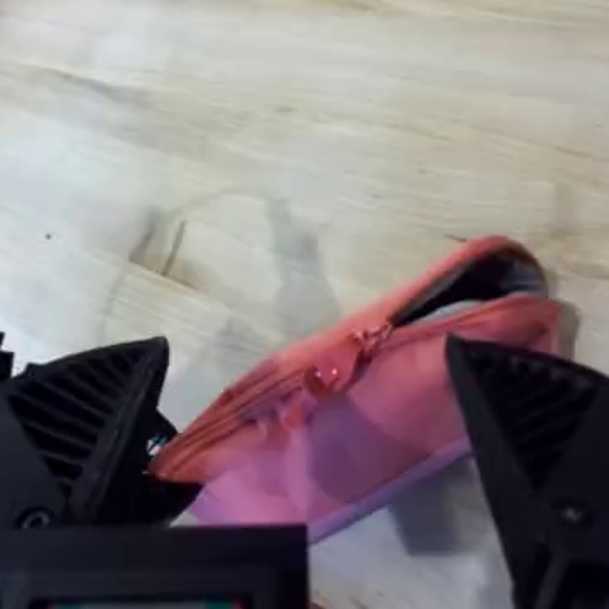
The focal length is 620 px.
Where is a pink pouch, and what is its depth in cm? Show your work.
Location: (334, 425)
Opposite edges: (324, 332), (411, 482)
Span in pixels = √((411 − 324)² + (482 − 332)²) = 173 px
Real span ≈ 8.2 cm
Distance = focal length × real span / span in pixels = 620 × 8.2 / 173 = 29.4 cm
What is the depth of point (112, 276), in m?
0.488
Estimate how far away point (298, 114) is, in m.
0.438
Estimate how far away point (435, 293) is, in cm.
27.6
